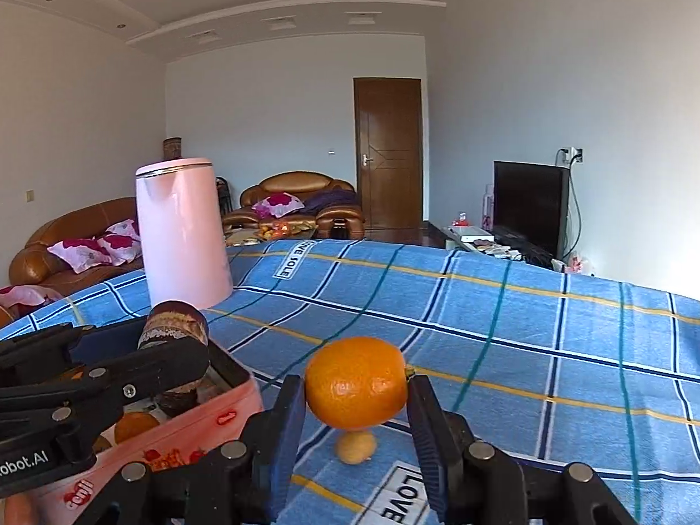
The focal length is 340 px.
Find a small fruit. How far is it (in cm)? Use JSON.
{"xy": [356, 447], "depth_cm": 20.5}
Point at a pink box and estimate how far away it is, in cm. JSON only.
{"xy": [172, 447], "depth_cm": 18.1}
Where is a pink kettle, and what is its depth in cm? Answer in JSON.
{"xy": [183, 233], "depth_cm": 41.9}
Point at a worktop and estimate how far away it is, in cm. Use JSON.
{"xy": [545, 358], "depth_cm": 30.6}
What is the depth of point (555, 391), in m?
0.26
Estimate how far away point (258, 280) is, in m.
0.52
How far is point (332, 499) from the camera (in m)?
0.18
